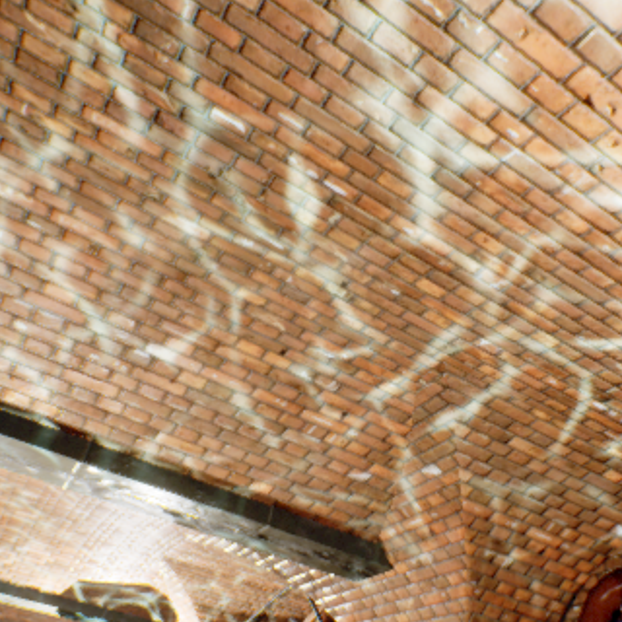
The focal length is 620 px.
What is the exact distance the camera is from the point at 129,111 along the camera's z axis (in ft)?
7.93

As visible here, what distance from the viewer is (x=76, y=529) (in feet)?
21.8

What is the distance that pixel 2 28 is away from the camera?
2.27m

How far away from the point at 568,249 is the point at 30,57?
2.09 m

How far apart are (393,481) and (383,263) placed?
186 centimetres

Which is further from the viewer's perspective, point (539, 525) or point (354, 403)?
point (539, 525)

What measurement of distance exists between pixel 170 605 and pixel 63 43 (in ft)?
24.1

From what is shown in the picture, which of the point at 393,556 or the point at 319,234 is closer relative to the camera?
the point at 319,234

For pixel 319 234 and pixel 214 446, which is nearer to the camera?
pixel 319 234

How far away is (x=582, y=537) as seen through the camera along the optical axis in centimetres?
396

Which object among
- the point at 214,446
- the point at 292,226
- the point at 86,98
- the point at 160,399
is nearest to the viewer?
the point at 86,98

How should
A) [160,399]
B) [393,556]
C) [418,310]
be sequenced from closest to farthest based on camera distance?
[418,310] → [160,399] → [393,556]

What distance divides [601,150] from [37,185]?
7.31 feet

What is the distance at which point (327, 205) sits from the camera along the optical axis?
8.37ft

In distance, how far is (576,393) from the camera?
318 cm

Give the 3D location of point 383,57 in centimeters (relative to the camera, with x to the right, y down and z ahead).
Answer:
(24, -78, 200)

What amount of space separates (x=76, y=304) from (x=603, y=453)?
3055mm

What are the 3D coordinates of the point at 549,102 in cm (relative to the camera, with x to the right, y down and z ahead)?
(76, -65, 195)

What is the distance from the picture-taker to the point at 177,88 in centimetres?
229

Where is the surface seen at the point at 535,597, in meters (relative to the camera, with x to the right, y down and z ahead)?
(1.58, 2.02, 4.09)

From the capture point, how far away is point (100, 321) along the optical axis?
3313 millimetres

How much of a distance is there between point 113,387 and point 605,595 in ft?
10.9

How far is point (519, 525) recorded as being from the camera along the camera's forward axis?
386 cm
